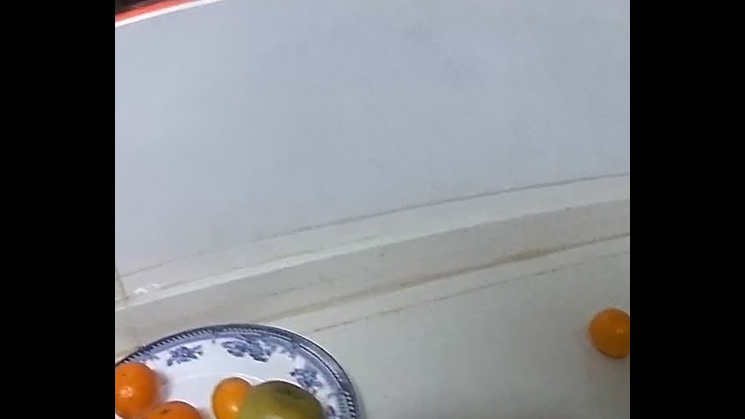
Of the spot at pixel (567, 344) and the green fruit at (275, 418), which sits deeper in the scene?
The spot at pixel (567, 344)
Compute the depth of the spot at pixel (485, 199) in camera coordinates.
Around 42.2 cm
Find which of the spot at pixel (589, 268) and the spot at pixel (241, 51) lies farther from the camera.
The spot at pixel (589, 268)
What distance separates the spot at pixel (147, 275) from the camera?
Around 36.4 cm
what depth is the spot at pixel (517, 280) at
Around 40.7 cm
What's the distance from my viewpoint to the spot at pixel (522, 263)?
Around 43.0 cm
